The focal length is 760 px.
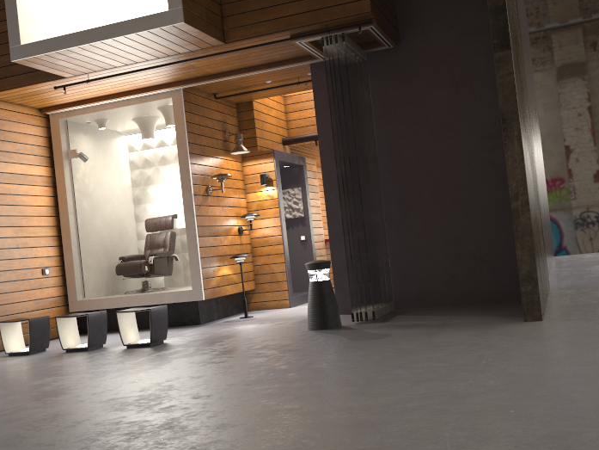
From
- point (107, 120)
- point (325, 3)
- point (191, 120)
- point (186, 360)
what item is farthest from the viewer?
point (107, 120)

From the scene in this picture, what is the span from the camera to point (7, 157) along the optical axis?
373 inches

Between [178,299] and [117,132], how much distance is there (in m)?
3.28

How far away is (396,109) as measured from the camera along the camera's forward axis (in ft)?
29.1

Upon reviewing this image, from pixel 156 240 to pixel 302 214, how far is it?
8.09ft

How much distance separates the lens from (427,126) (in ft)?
28.8

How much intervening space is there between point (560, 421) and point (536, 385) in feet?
2.46

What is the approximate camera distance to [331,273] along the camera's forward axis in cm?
1620

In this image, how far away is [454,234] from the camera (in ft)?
28.5

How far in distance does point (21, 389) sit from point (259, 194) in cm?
589

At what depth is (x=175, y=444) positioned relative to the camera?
345cm

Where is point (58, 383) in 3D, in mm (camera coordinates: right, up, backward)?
(-1859, -1217, -5833)

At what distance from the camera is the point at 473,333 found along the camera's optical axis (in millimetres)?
6137

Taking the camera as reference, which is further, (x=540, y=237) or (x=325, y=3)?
(x=540, y=237)

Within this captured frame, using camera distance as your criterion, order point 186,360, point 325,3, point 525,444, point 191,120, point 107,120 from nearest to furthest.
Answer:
point 525,444
point 186,360
point 325,3
point 191,120
point 107,120

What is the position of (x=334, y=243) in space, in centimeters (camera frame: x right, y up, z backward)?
(42, -22, -914)

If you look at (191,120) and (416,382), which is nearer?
(416,382)

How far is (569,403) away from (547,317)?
10.9 feet

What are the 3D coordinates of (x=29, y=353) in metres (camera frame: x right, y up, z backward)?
(-2.94, -1.40, -8.26)

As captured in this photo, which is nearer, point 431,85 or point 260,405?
point 260,405

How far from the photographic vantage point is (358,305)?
25.9ft

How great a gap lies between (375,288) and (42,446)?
15.6ft

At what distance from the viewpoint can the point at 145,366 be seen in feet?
20.6
